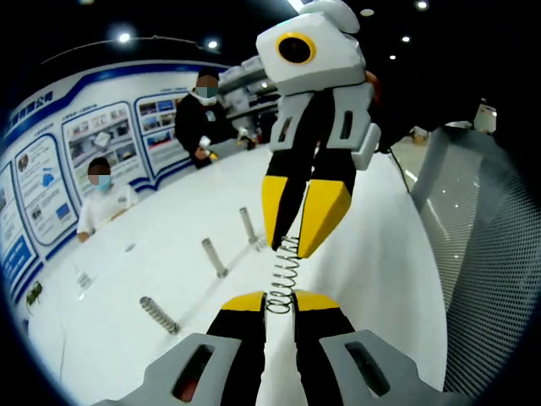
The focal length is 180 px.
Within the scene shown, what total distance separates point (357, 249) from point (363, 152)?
0.521 ft

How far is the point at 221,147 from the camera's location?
4.983ft

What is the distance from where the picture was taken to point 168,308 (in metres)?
0.18

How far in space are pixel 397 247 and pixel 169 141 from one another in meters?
2.58

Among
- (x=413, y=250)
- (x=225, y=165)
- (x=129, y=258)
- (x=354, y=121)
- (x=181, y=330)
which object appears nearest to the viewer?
(x=354, y=121)

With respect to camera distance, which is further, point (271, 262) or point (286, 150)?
point (271, 262)

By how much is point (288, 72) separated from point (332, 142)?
0.220 feet

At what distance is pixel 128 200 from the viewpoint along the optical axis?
1.01 metres

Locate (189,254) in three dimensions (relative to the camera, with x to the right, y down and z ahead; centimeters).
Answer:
(-14.9, 8.2, 28.4)

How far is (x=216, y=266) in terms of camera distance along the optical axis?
213 mm

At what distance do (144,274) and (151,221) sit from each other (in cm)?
29.5

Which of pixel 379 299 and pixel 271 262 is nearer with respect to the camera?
pixel 379 299

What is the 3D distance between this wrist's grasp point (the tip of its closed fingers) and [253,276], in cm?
10.7

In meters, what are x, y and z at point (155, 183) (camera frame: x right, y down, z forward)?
(-1.505, -0.309, 1.891)

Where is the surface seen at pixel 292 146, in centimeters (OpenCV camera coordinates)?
(1.3, -4.3, 12.0)

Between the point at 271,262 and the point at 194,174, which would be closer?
the point at 271,262

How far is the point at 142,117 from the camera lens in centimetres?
157.0

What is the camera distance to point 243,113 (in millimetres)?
2319

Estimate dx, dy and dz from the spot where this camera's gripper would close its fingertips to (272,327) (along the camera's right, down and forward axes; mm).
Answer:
(-5, 57, 29)

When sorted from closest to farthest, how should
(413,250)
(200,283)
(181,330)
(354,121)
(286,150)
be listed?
(354,121), (286,150), (181,330), (413,250), (200,283)

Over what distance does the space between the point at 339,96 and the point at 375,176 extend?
1.217 feet

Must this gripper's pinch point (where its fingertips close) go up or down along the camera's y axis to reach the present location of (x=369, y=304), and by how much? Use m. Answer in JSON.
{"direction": "down", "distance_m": 0.036}

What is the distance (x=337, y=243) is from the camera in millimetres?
233

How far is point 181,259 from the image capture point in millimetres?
273

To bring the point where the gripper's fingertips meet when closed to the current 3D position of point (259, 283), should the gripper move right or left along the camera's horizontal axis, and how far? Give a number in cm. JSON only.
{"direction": "left", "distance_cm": 2.1}

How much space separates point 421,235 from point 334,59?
0.24 metres

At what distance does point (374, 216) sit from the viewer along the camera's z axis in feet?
0.87
